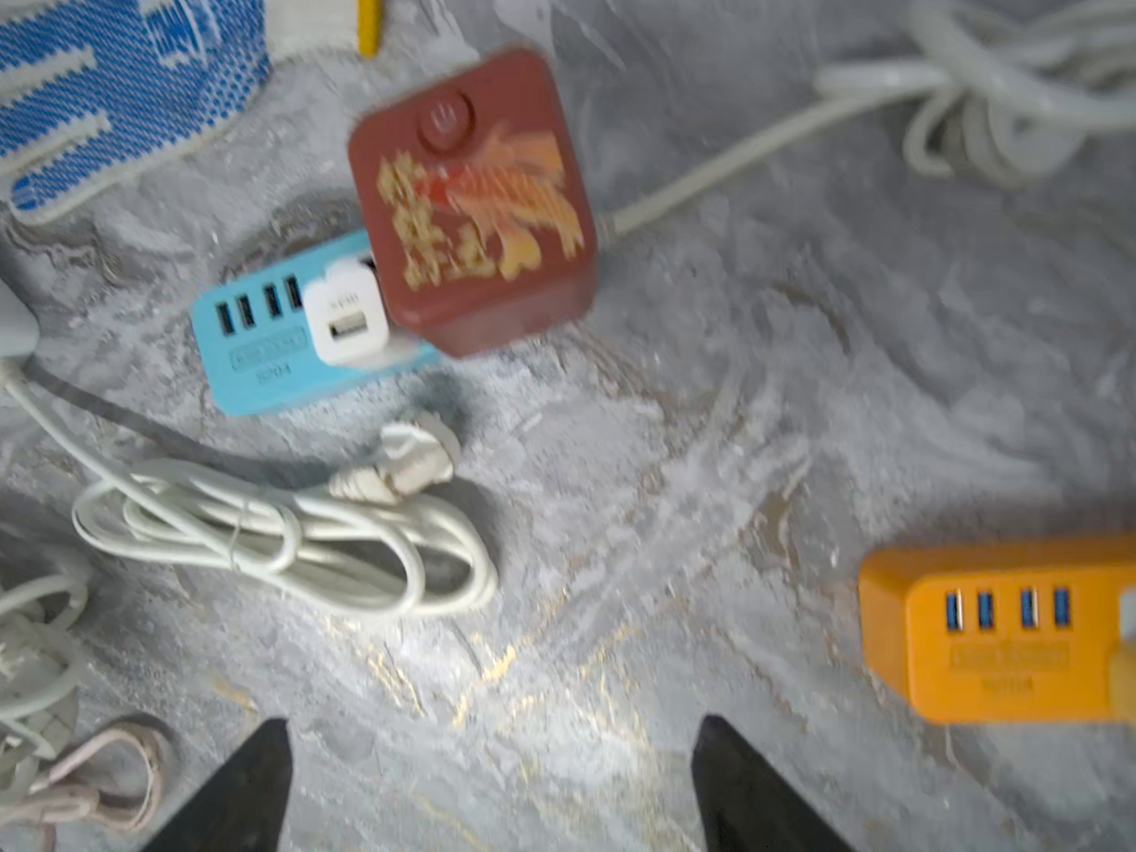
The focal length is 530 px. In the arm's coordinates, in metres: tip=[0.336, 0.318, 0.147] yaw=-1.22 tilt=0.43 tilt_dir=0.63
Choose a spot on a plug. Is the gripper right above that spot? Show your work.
Plug: at (354, 337)
Spot straight below the gripper: (543, 559)
Gap right in the image ≈ -0.056 m
Gap up in the image ≈ 0.080 m
Image right, in the arm's axes = (cos(yaw), sin(yaw)) = (cos(-1.22), sin(-1.22)) = (0.344, -0.939)
Image up, in the arm's axes = (-sin(yaw), cos(yaw)) = (0.939, 0.344)
Move = gap right × image right + gap up × image up = -0.056 × (0.344, -0.939) + 0.080 × (0.939, 0.344) = (0.056, 0.080) m
New position = tip + move = (0.336, 0.318) + (0.056, 0.080) = (0.392, 0.398) m
Distance to move = √(0.056² + 0.080²) = 0.098 m
Lined up (within 0.02 m)? 0.098 ≥ 0.02, so no
